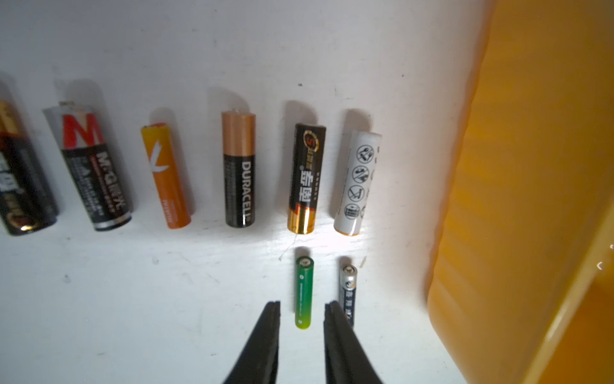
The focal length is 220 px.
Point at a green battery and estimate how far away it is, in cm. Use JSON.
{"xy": [304, 282], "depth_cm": 12.0}
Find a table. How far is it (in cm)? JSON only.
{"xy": [133, 300], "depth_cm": 11.8}
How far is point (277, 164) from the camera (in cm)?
10.5
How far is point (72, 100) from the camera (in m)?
0.085
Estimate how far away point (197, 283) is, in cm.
12.1
